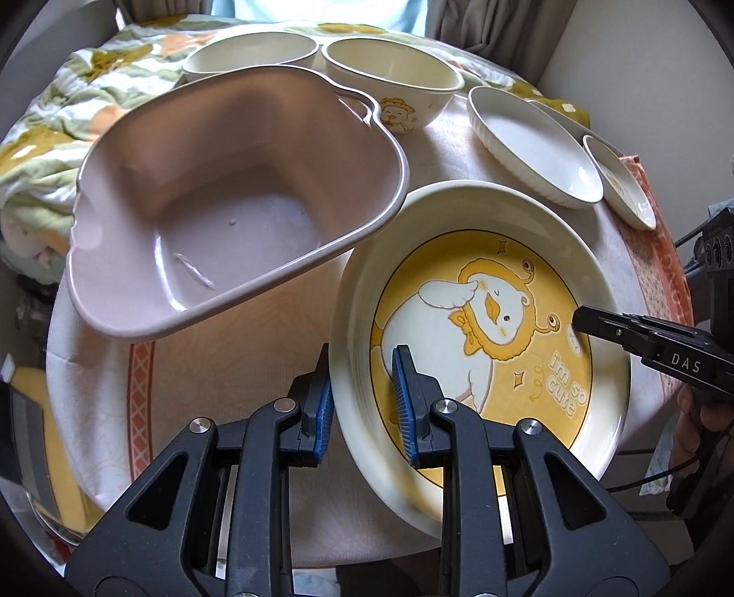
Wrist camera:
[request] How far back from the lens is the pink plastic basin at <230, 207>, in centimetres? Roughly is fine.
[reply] Around 16 centimetres.
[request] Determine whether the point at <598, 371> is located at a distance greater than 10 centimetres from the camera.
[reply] yes
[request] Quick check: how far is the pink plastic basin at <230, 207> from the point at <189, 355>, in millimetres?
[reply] Roughly 92 millimetres in a straight line.
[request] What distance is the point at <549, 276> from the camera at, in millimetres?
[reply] 165 millimetres, roughly.
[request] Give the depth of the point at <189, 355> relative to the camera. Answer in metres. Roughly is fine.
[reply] About 0.12 metres from the camera.
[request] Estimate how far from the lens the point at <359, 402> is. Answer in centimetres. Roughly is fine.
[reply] 10 centimetres, roughly.
